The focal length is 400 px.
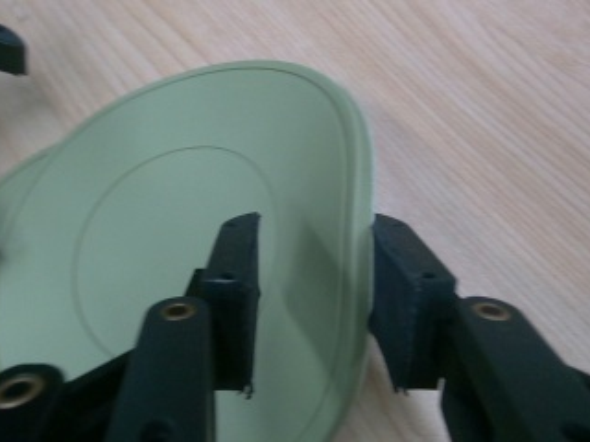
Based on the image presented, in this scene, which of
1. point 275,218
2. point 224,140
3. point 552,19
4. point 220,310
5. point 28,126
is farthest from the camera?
point 28,126

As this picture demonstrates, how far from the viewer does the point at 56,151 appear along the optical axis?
0.557ft

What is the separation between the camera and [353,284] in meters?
0.10

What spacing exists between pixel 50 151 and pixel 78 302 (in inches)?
2.97

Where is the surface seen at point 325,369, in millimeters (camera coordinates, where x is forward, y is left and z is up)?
(94, -7, -35)

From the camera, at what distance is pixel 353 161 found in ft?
0.37

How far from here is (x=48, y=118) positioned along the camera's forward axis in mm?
197

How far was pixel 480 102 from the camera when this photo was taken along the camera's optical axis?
6.49 inches

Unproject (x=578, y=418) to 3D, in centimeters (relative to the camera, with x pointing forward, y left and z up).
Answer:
(4.8, -3.3, -2.3)

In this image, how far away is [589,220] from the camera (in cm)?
14.3

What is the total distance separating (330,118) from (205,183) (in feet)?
0.17

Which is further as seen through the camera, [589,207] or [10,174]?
[10,174]

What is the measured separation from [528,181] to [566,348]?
59mm

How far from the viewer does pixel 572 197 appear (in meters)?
0.15

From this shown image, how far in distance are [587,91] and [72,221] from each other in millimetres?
210

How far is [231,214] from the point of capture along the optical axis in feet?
0.45

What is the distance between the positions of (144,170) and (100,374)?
11.3 cm

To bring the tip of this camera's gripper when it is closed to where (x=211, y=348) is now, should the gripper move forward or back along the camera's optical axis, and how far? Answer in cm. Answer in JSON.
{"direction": "back", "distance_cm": 5.1}

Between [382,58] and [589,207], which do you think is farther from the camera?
[382,58]

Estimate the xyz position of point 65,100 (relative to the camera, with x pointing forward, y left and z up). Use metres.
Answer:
(0.199, 0.118, 0.062)

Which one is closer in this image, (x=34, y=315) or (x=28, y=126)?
(x=34, y=315)

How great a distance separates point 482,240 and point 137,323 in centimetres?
12.2

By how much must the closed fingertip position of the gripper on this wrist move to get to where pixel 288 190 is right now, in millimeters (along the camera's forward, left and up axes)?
(15, 6, 16)

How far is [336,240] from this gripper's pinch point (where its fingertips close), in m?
0.01

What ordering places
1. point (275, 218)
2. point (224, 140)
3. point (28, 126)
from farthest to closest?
point (28, 126), point (224, 140), point (275, 218)

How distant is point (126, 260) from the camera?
14.2 cm

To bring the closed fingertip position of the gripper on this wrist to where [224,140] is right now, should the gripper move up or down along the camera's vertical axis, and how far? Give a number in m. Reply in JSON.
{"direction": "up", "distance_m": 0.037}
